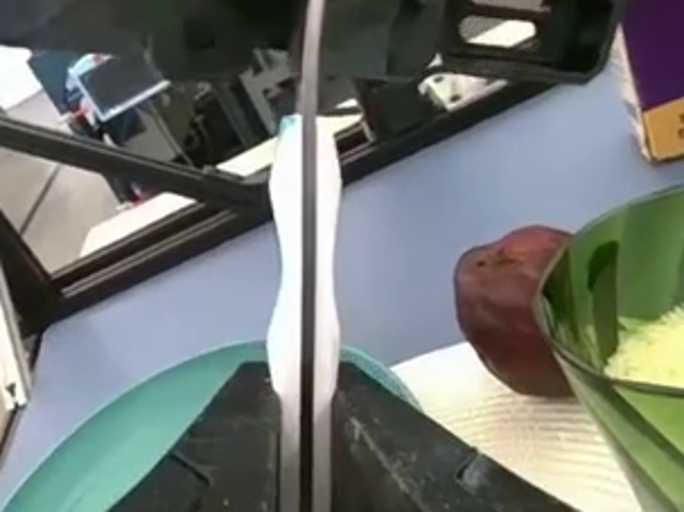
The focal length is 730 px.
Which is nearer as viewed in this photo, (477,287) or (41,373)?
(477,287)

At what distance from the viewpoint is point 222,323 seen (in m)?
0.515

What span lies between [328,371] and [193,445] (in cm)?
2.5

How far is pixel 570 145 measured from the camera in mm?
511

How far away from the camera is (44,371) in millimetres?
575

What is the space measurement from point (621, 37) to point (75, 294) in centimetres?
47.0

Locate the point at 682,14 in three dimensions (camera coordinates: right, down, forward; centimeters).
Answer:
(16.9, -12.2, 40.2)

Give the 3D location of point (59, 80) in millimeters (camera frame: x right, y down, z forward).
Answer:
(-1047, -655, 2580)

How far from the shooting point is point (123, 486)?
384 millimetres

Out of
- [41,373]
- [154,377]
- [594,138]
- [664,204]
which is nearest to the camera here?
[664,204]

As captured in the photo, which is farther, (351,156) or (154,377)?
(351,156)

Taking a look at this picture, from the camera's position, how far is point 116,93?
101.24 inches

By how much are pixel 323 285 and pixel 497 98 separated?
1.730 feet

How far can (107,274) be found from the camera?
633 mm

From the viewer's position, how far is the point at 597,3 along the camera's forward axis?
0.160 m

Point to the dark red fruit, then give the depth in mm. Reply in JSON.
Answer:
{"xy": [509, 310], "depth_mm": 310}

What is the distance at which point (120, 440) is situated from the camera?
0.400 m

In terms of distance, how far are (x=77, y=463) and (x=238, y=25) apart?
33.8cm
